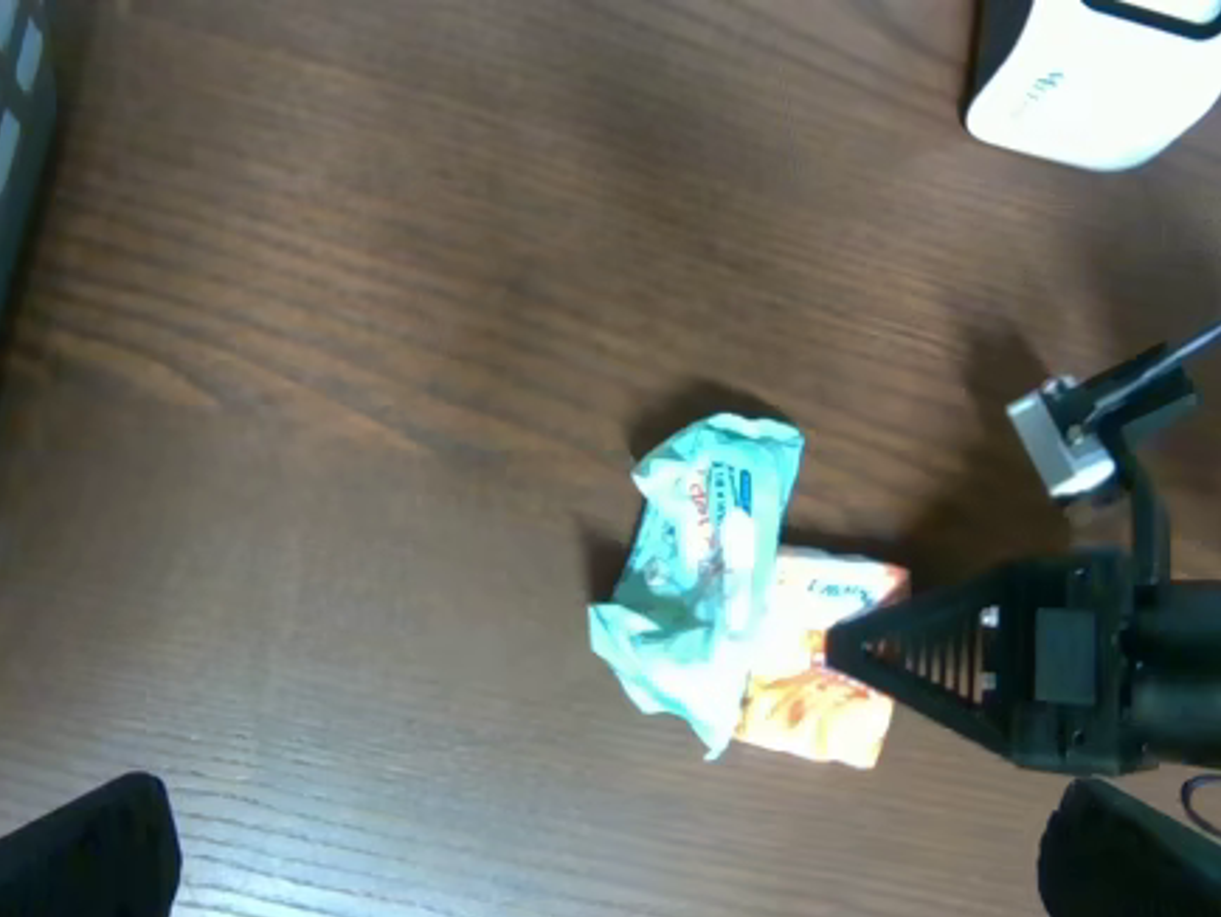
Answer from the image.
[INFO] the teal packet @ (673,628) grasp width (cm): 5.1
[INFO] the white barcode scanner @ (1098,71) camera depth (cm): 35.5
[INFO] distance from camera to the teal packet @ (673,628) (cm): 31.5
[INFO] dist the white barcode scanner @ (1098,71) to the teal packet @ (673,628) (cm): 27.5
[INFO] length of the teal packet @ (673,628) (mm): 112
